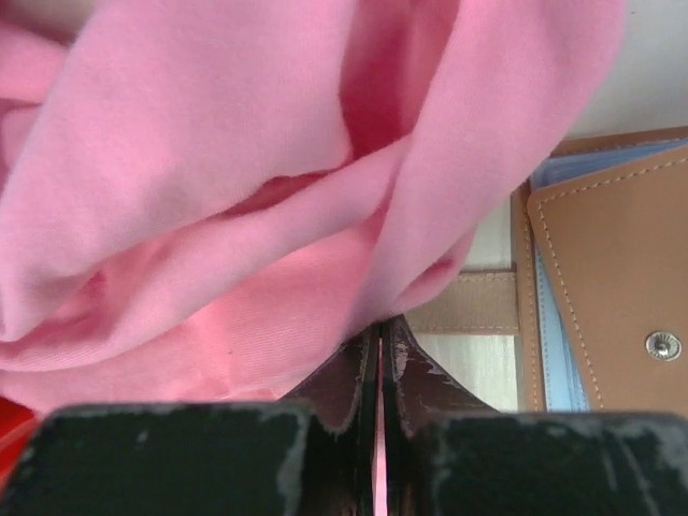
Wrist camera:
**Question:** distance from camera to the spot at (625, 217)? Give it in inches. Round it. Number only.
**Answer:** 5

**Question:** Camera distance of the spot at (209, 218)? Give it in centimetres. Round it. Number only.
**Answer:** 11

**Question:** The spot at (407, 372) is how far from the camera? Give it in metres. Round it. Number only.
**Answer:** 0.09

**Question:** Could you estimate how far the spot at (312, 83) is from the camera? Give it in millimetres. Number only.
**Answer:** 86

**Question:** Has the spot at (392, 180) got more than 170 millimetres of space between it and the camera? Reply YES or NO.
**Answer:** NO

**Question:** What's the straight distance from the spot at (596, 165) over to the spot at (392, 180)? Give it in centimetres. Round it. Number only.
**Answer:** 7

